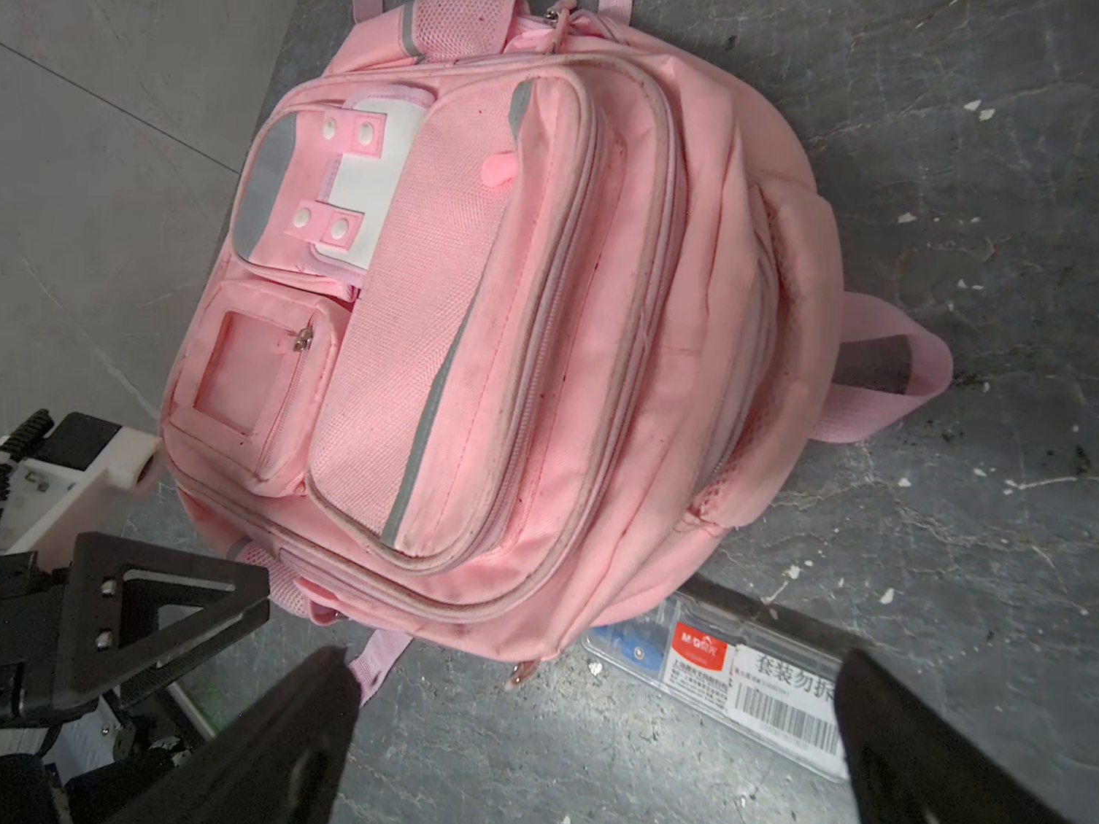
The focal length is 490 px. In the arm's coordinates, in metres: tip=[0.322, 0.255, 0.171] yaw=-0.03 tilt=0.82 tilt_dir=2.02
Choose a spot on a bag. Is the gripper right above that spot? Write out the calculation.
Bag: at (528, 313)
Where the gripper would land: (740, 578)
Gap right in the picture ≈ -0.050 m
Gap up in the picture ≈ 0.096 m
Picture right, in the arm's axes = (cos(yaw), sin(yaw)) = (cos(-0.03), sin(-0.03)) = (1.000, -0.030)
Picture up, in the arm's axes = (-sin(yaw), cos(yaw)) = (0.030, 1.000)
Move = gap right × picture right + gap up × picture up = -0.050 × (1.000, -0.030) + 0.096 × (0.030, 1.000) = (-0.047, 0.098) m
Goal = tip + move = (0.322, 0.255) + (-0.047, 0.098) = (0.275, 0.353) m
Distance to move = √((-0.047)² + 0.098²) = 0.109 m
Lined up (within 0.02 m)? 0.109 ≥ 0.02, so no
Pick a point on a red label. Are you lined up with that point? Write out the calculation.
Red label: at (698, 647)
Where the gripper would land: (740, 578)
Gap right in the picture ≈ -0.021 m
Gap up in the picture ≈ -0.030 m
Picture right, in the arm's axes = (cos(yaw), sin(yaw)) = (cos(-0.03), sin(-0.03)) = (1.000, -0.030)
Picture up, in the arm's axes = (-sin(yaw), cos(yaw)) = (0.030, 1.000)
Move = gap right × picture right + gap up × picture up = -0.021 × (1.000, -0.030) + (-0.030) × (0.030, 1.000) = (-0.022, -0.029) m
Goal = tip + move = (0.322, 0.255) + (-0.022, -0.029) = (0.300, 0.226) m
Distance to move = √((-0.022)² + (-0.029)²) = 0.036 m
Lined up (within 0.02 m)? 0.036 ≥ 0.02, so no
